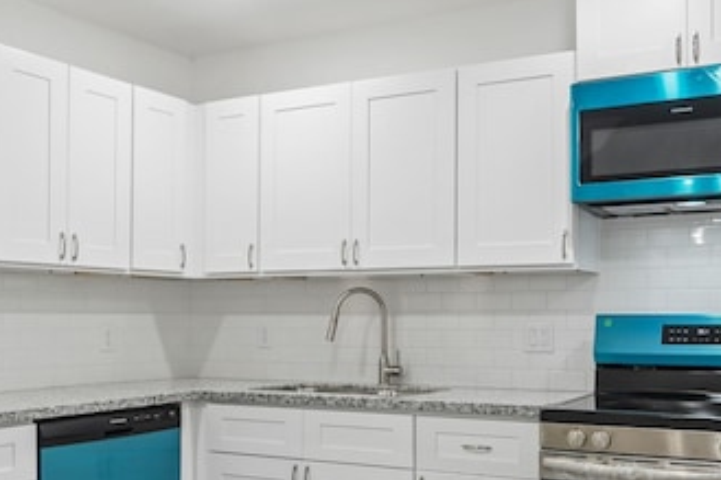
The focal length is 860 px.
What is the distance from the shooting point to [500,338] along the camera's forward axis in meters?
3.52

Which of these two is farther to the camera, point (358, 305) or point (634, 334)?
point (358, 305)

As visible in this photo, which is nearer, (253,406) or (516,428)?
(516,428)

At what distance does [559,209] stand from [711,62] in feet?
2.31

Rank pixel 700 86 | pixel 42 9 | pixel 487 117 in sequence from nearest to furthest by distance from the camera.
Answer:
1. pixel 700 86
2. pixel 487 117
3. pixel 42 9

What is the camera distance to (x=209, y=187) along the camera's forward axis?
4016mm

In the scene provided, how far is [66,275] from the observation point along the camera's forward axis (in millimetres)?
3853

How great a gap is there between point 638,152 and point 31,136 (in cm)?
220

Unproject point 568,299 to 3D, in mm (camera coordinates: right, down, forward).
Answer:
(835, 237, 3366)

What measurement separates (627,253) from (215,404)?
1766 mm

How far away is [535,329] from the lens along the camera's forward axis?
3429 millimetres

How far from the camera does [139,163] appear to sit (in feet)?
12.4

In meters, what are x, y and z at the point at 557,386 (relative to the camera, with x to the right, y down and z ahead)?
(0.79, 0.59, 3.36)

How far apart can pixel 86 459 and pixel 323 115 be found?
165 centimetres

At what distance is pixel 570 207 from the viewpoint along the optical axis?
3051mm

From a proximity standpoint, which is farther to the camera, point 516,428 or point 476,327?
point 476,327

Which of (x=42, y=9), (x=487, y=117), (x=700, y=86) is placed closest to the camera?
(x=700, y=86)

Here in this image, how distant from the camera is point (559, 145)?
309 cm

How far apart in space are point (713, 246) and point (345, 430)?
1.53 m

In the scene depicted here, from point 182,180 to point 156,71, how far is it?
0.71 meters

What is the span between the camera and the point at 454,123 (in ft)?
10.9

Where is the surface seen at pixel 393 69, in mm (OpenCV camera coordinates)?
(155, -762, 3917)

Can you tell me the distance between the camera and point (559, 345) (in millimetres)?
3362
